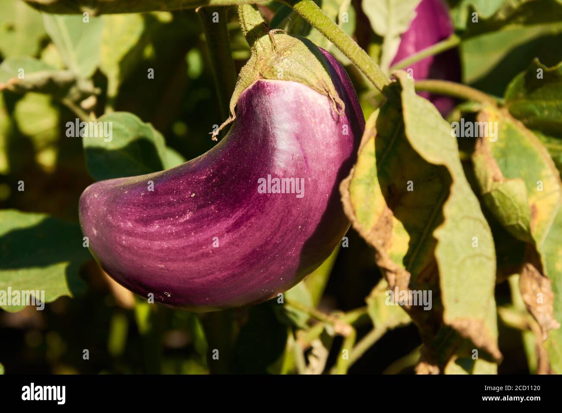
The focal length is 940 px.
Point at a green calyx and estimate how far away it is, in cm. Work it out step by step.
Location: (279, 61)
Edges: (242, 30), (344, 104)
Size in pixels = sqrt((344 - 242)^2 + (104 - 30)^2) = 126 px
Actual size: about 5.9 cm
Depth = focal length * actual size / size in pixels = 940 * 5.9 / 126 = 44.0 cm
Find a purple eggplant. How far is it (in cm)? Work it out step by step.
Location: (234, 203)
Edges: (113, 277), (362, 122)
Size in pixels = sqrt((362 - 113)^2 + (277 - 122)^2) = 293 px
Actual size: about 13.6 cm
Depth = focal length * actual size / size in pixels = 940 * 13.6 / 293 = 43.6 cm
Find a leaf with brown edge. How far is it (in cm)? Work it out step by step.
Location: (423, 218)
Edges: (394, 84), (497, 358)
Size in pixels = sqrt((497 - 394)^2 + (358 - 84)^2) = 293 px
Actual size: about 13.6 cm
Depth = focal length * actual size / size in pixels = 940 * 13.6 / 293 = 43.6 cm
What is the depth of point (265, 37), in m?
0.445
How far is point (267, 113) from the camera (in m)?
0.426
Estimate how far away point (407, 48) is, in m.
0.678
